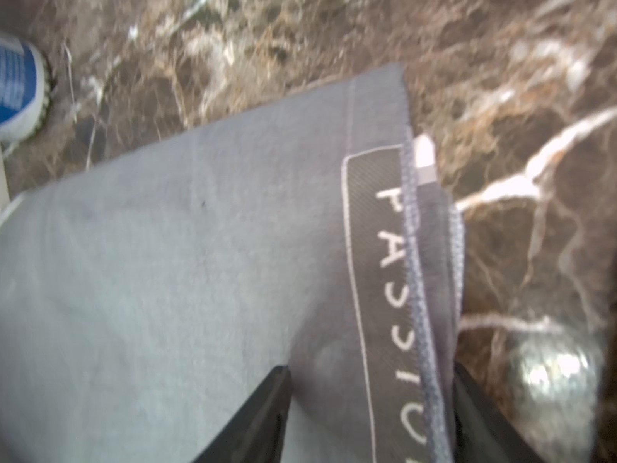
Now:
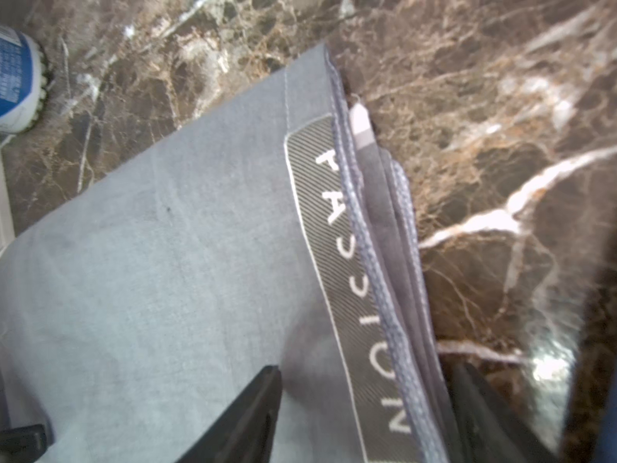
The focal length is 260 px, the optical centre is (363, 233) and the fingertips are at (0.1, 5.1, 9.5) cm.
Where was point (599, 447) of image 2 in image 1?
out of view
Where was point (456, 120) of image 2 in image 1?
[468, 90]
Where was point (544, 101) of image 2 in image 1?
[557, 63]
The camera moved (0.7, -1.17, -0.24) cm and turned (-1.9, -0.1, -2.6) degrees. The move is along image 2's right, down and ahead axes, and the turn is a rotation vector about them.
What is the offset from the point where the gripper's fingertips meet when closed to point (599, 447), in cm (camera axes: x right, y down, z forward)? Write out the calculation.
Match in image 1: out of view, so can't triangulate
Estimated depth ≈ 7.7 cm
Right of the camera ≈ 7.0 cm
Down from the camera ≈ 5.9 cm
Offset = (right, down, depth) − fingertips = (7.0, 5.9, 7.7) − (0.1, 5.1, 9.5) = (6.9, 0.8, -1.8) cm
Is that point where the fingertips would close? no
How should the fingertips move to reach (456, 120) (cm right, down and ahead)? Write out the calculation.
Match in image 1: (468, 90)
Lens distortion: small
Without the rotation = (468, 90) rotated by (1.9, 0.1, 2.6) degrees = (477, 84)
Shift in y = 84 − 120 = -36 px
Pixels from centre = 84 − 233 = -149 px
Depth = (focal length × move down − pixels from centre × move ahead) / shift = (260 × (-1.17) − (-149) × (-0.24)) / (-36) = (-304.2 − 35.76) / (-36) = -339.96 / (-36) = 9.4 cm
Right of the camera ≈ 3.4 cm
Down from the camera ≈ -3.8 cm
Offset = (right, down, depth) − fingertips = (3.4, -3.8, 9.4) − (0.1, 5.1, 9.5) = (3.3, -8.9, -0.1) cm
Is that point where the fingertips would close? no
